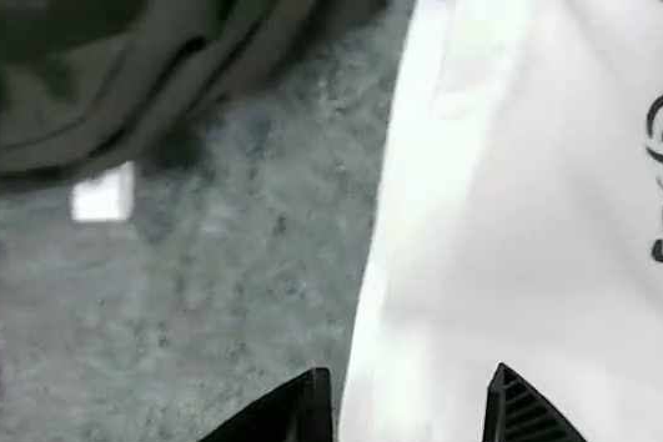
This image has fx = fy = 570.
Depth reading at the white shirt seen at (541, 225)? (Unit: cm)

15.2 cm

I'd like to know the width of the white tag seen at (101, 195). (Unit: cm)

1.1 cm

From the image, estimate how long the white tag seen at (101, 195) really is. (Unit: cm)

1.5 cm

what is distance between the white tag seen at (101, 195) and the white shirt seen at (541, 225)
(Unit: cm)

10.9 cm

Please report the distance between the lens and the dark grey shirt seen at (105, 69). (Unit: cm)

10.7 cm

